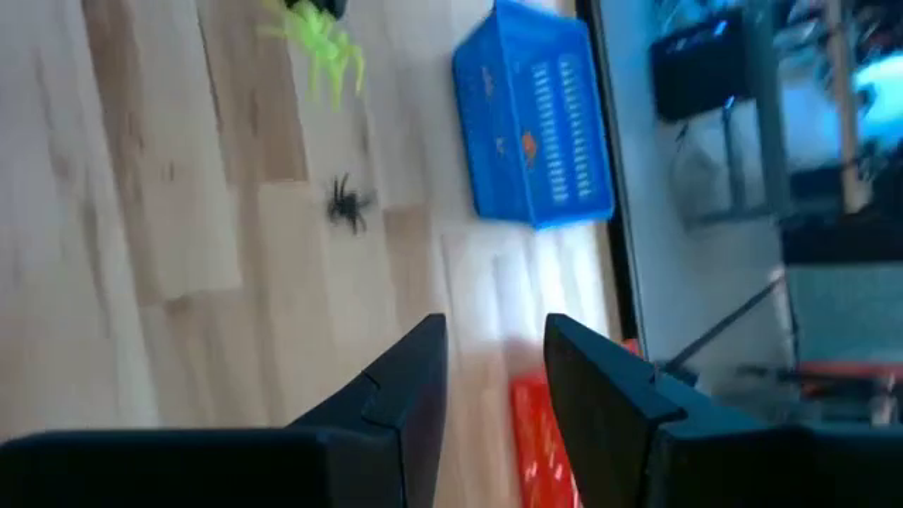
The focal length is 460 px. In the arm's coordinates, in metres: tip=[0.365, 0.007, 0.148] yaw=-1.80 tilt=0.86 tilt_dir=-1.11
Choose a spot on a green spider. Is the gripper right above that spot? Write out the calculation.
Green spider: pixel (308, 23)
Spot straight below the gripper: (263, 325)
Gap right in the image ~ -0.037 m, ignoring height (the point only appears right of the landing spot because of the viewpoint)
Gap up in the image ~ 0.083 m
Image right, in the arm's axes = (cos(yaw), sin(yaw)) = (cos(-1.80), sin(-1.80)) = (-0.227, -0.974)
Image up, in the arm's axes = (-sin(yaw), cos(yaw)) = (0.974, -0.227)
Move = gap right * image right + gap up * image up = -0.037 * (-0.227, -0.974) + 0.083 * (0.974, -0.227) = (0.089, 0.017) m
Goal = tip + move = (0.365, 0.007) + (0.089, 0.017) = (0.454, 0.024) m
Distance to move = sqrt(0.089**2 + 0.017**2) = 0.091 m
Lined up (within 0.02 m)? 0.091 >= 0.02, so no
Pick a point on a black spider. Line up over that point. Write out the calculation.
Black spider: pixel (349, 205)
Spot straight below the gripper: (263, 325)
Gap right in the image ~ 0.044 m
Gap up in the image ~ 0.070 m
Image right, in the arm's axes = (cos(yaw), sin(yaw)) = (cos(-1.80), sin(-1.80)) = (-0.227, -0.974)
Image up, in the arm's axes = (-sin(yaw), cos(yaw)) = (0.974, -0.227)
Move = gap right * image right + gap up * image up = 0.044 * (-0.227, -0.974) + 0.070 * (0.974, -0.227) = (0.058, -0.059) m
Goal = tip + move = (0.365, 0.007) + (0.058, -0.059) = (0.423, -0.052) m
Distance to move = sqrt(0.058**2 + (-0.059)**2) = 0.083 m
Lined up already (within 0.02 m)? 0.083 >= 0.02, so no
